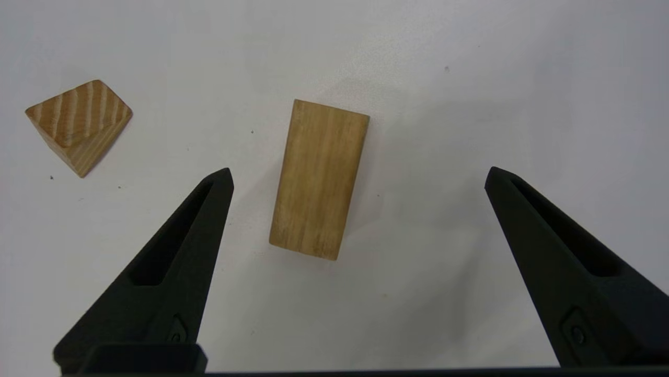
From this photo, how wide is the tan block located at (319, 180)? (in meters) About 0.029 m.
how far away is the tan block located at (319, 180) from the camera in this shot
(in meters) Roughly 0.130 m from the viewpoint.
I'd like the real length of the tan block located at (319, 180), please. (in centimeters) Approximately 5.8 cm.
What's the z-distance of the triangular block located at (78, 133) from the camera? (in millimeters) It's about 152 mm away.
